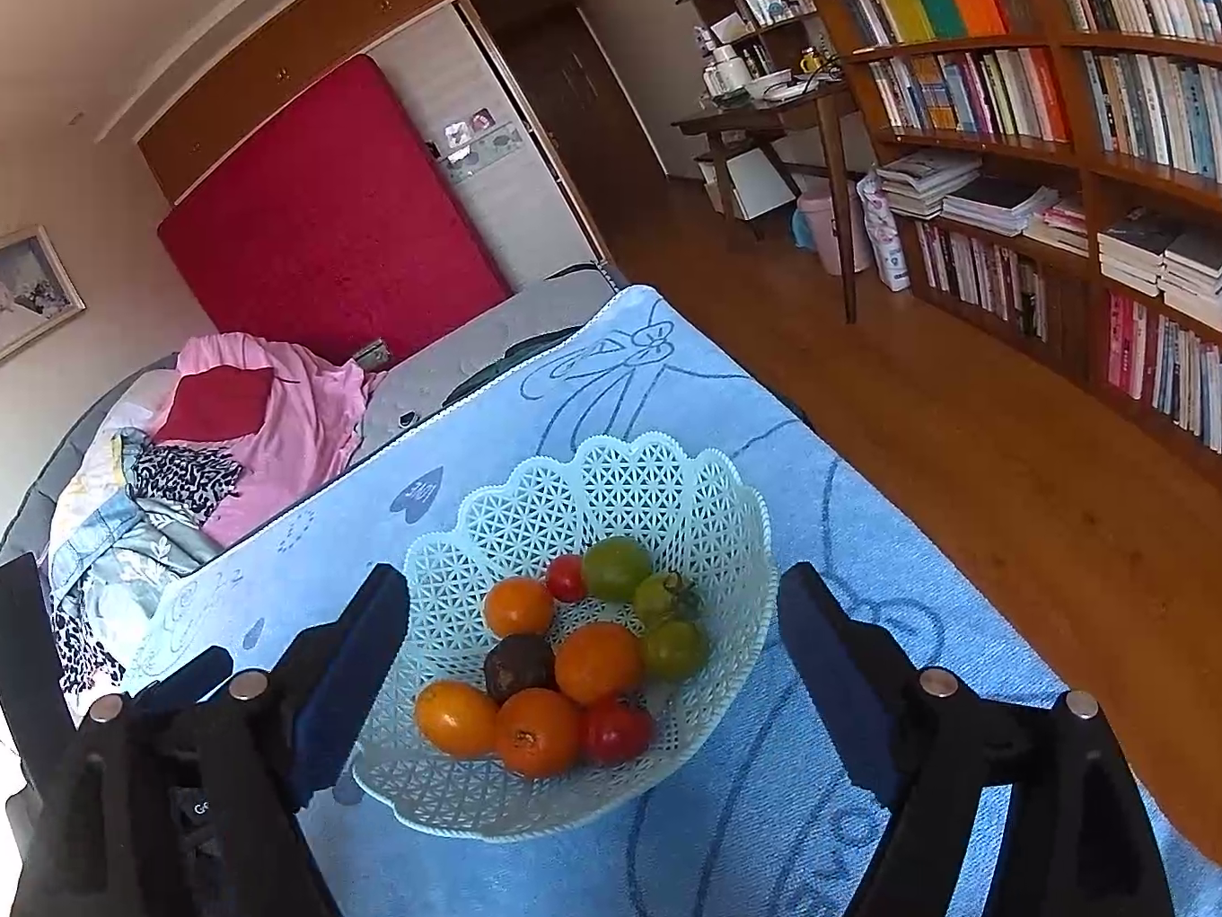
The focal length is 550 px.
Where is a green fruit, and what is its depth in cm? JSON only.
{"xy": [617, 565], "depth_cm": 26.1}
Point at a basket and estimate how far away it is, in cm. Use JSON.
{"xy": [701, 524], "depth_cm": 25.8}
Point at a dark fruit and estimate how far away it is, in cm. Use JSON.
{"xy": [522, 662], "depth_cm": 23.2}
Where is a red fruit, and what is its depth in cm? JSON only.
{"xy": [617, 727], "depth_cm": 18.8}
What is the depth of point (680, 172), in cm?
467.5
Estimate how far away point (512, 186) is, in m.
3.171
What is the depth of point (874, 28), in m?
1.116
